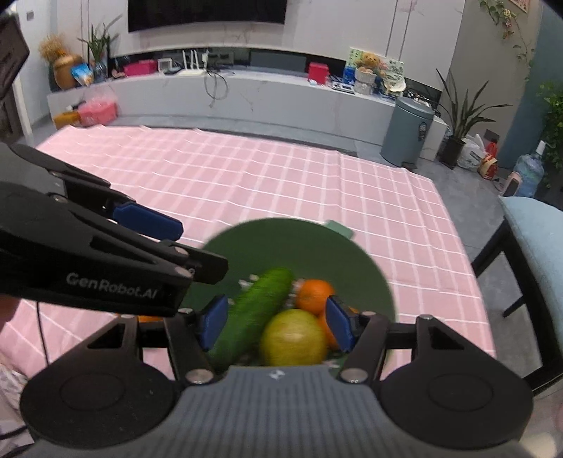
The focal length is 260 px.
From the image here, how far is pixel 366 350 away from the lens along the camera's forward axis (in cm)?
6.8

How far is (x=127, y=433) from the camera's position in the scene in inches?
1.38

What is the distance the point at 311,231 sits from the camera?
0.899ft

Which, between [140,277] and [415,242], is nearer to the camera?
[140,277]

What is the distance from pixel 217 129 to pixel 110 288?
1.629 meters

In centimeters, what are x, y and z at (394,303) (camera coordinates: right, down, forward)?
(10.3, 5.9, 21.1)

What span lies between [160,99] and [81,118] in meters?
0.713

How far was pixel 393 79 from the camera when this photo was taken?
1388 mm

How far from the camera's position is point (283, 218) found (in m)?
0.271

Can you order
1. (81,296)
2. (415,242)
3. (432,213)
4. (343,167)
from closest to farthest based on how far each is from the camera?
1. (81,296)
2. (415,242)
3. (432,213)
4. (343,167)

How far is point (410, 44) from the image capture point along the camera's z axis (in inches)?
48.41

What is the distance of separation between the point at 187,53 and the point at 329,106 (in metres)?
1.087

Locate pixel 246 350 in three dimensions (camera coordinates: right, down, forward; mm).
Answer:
(-25, 93, 201)

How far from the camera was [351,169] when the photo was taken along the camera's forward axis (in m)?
0.518

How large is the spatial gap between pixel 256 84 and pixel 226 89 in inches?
8.05

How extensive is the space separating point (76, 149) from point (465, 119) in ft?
6.760

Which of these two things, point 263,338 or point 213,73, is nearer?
point 263,338

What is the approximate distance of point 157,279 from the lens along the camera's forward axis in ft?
0.275

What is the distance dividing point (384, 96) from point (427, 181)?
1258 millimetres

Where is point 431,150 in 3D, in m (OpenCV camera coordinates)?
(1.053, -0.588, 1.506)

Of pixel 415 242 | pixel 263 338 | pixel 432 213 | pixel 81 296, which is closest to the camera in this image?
pixel 81 296

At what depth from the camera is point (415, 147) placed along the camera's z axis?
131.4cm

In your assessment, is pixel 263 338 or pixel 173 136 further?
pixel 173 136
